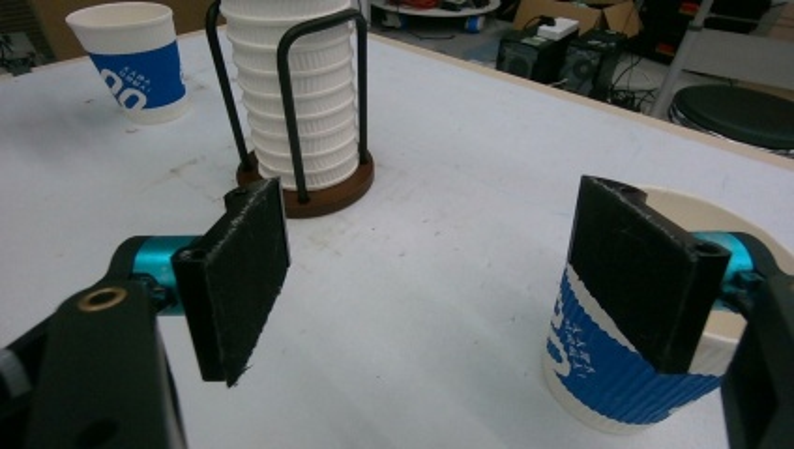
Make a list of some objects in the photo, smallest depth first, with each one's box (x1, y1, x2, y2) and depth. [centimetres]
blue white paper cup: [543, 187, 794, 434], 16.2 cm
stack of white cups: [221, 0, 358, 191], 24.4 cm
black wire cup holder: [206, 0, 375, 219], 28.7 cm
blue white paper cup: [66, 2, 189, 123], 34.3 cm
black round stool: [669, 84, 794, 157], 90.3 cm

